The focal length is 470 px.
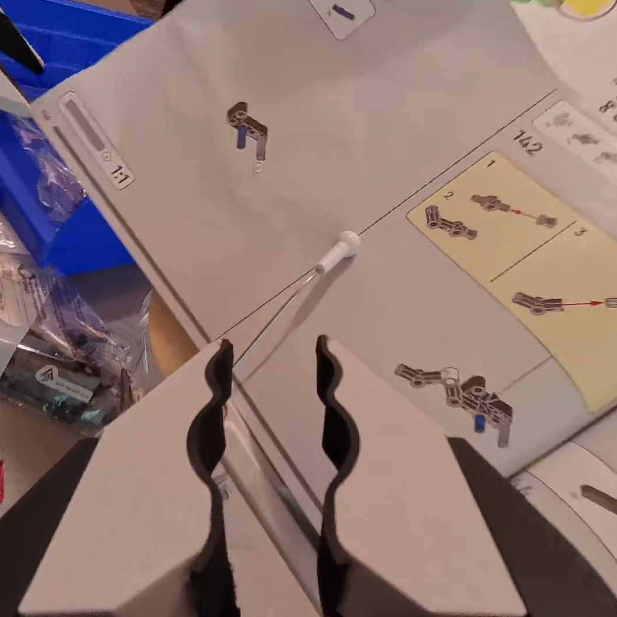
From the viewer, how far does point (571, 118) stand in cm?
22.4

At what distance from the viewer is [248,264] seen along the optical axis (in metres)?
0.208

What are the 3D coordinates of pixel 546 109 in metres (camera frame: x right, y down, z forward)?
(0.100, -0.080, 0.227)

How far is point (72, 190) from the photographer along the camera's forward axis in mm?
392

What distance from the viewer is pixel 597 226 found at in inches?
7.72

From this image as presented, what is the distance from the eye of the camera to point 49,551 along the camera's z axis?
0.203ft

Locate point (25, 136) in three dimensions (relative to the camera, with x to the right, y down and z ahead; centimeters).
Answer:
(-23.1, -13.2, 39.1)

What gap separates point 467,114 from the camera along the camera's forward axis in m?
0.226

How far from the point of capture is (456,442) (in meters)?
0.092

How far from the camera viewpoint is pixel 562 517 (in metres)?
0.153

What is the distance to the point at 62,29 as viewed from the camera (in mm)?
450
